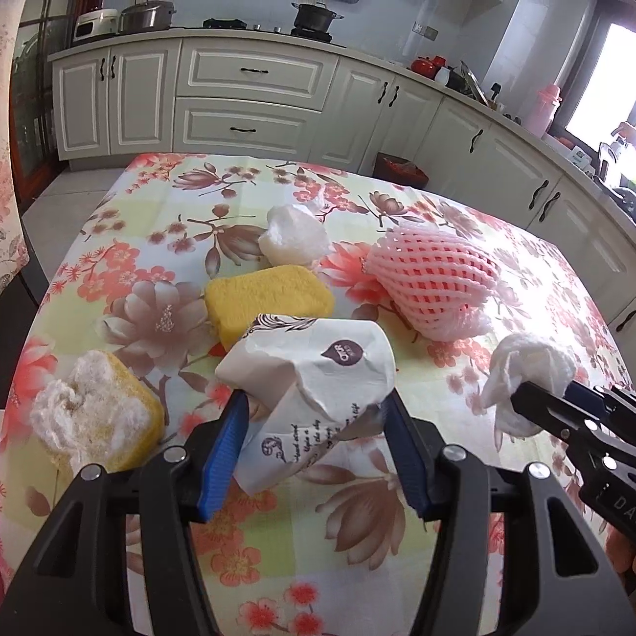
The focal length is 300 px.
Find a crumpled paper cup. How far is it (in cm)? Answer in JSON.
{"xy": [311, 386], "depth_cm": 10.1}
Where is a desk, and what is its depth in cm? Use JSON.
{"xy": [130, 235], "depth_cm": 20.8}
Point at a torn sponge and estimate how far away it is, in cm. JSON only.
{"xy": [91, 420], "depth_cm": 10.5}
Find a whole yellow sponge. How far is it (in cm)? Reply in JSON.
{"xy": [267, 298], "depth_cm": 16.3}
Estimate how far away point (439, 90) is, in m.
1.11
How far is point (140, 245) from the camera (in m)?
0.20
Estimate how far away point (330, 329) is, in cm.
11.8
